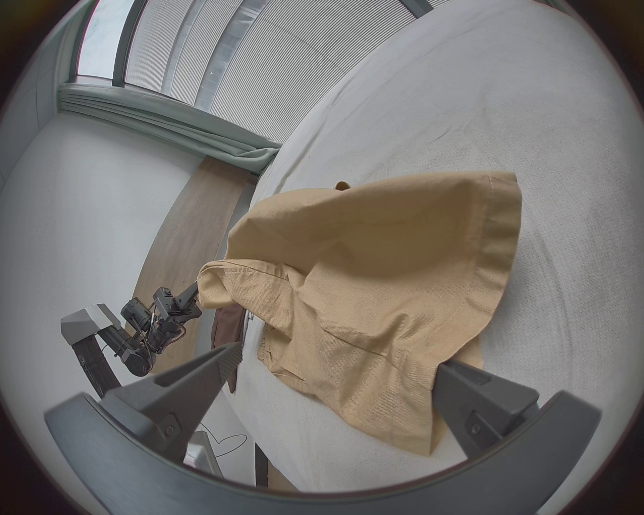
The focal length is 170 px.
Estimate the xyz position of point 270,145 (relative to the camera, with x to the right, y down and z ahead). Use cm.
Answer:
(-36.0, -80.0, 106.9)

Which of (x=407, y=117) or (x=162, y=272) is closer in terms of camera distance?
(x=407, y=117)

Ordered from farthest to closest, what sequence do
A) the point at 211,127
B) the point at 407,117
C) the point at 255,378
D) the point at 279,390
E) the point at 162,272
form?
1. the point at 211,127
2. the point at 162,272
3. the point at 255,378
4. the point at 279,390
5. the point at 407,117

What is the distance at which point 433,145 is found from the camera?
5.95 inches

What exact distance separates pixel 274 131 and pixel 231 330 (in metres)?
1.25

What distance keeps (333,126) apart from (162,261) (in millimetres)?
1035

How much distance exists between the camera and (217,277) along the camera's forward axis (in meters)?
0.26

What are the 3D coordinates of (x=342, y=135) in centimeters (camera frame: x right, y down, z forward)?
(4.7, -28.0, 34.7)

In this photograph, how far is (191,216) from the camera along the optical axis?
0.91 meters

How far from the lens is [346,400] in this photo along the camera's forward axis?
4.06 inches

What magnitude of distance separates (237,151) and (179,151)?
54.3 cm

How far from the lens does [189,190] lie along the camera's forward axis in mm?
939

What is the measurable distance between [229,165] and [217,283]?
51.56 inches

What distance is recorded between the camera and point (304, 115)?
95.0cm

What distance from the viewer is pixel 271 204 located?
0.581ft

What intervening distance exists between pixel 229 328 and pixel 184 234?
2.501ft

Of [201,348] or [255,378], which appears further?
[201,348]

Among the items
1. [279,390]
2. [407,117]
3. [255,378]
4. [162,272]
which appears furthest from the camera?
[162,272]

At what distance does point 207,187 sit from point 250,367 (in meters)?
1.19

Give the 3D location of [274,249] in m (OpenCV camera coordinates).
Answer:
(-0.059, -0.011, 0.214)

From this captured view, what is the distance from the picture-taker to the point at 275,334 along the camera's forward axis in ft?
0.91

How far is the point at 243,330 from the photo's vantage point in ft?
1.42

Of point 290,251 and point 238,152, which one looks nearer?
point 290,251
